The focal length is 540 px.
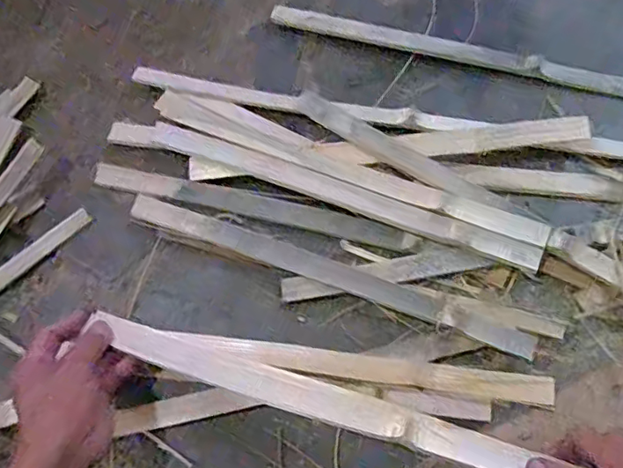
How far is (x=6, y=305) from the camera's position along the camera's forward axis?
1.744 feet

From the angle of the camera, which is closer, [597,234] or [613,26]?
[597,234]

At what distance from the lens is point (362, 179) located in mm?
532

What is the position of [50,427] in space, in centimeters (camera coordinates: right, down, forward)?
(-18.2, 13.6, 39.0)

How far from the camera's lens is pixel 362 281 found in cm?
51.4

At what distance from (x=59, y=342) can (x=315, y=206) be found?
256mm

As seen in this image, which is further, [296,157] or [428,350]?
[296,157]

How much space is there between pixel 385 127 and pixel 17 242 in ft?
1.24

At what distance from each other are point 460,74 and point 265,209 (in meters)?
0.26

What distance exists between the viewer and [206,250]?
533 mm

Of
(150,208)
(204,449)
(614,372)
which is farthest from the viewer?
(150,208)

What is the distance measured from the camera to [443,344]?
0.48 m

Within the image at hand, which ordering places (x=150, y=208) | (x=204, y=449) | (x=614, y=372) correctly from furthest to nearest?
(x=150, y=208)
(x=204, y=449)
(x=614, y=372)

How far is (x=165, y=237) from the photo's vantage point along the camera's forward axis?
0.53 m

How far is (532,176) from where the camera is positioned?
0.53m

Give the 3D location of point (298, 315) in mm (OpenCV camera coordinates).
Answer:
(-12, 77, 513)

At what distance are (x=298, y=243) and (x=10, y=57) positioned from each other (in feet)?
1.24

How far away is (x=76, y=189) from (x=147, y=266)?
0.11 metres

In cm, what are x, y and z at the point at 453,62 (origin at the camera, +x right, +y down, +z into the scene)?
(15.7, -18.9, 59.1)

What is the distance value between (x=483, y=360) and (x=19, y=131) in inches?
20.00

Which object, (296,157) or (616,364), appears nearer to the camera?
(616,364)

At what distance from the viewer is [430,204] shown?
0.52m

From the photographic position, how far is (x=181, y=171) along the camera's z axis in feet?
1.79
